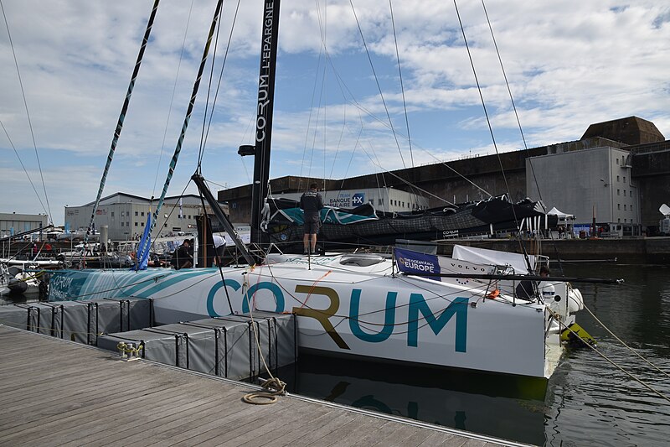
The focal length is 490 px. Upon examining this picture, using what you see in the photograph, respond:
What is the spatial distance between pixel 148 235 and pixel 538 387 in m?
8.29

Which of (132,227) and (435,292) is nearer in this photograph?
(435,292)

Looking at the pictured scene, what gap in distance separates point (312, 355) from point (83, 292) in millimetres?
6737

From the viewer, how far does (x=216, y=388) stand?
4383 mm

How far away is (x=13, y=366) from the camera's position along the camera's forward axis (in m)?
5.18

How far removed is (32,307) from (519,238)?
7.90 metres

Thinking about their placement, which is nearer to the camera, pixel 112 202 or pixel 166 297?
pixel 166 297

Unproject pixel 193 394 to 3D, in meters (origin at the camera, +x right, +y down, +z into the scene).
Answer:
(-1.22, 1.47, 4.22)

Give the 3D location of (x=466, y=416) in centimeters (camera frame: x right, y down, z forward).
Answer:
(152, 223, 568)

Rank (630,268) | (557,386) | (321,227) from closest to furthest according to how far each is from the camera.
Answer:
(557,386) → (321,227) → (630,268)

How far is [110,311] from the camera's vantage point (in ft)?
28.9

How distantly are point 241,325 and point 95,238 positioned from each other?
4102 cm

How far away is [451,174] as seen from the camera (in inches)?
1828

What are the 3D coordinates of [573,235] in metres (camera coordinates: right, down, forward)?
(17.75, 0.87, 36.50)

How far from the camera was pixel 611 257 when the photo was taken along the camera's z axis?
30.0 metres

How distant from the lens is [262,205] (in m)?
9.55

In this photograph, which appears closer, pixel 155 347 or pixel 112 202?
pixel 155 347

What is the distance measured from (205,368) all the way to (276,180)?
45.9m

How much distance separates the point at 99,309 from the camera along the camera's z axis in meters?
8.70

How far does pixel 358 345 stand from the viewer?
6.93m

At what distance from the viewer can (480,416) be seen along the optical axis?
5.68 meters

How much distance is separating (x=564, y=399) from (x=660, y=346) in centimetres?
459

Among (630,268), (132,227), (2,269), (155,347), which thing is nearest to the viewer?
(155,347)
